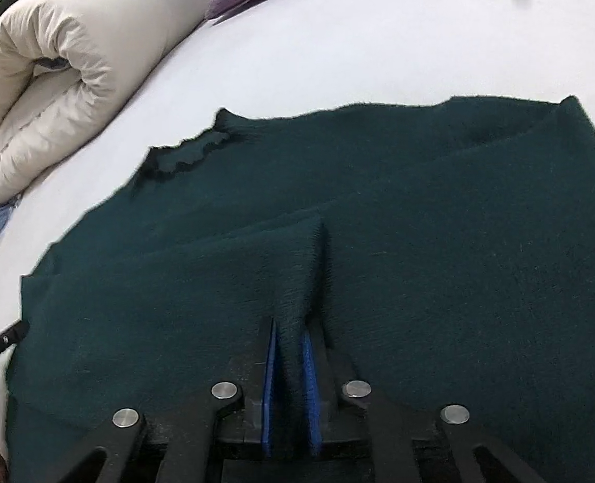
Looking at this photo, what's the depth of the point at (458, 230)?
around 4.9 in

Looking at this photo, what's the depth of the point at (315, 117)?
around 8.0 in

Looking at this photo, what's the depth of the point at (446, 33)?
around 8.3 in

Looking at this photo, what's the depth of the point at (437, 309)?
around 4.4 in

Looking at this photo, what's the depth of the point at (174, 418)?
around 2.8 in

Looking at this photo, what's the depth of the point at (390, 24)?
around 10.0 in

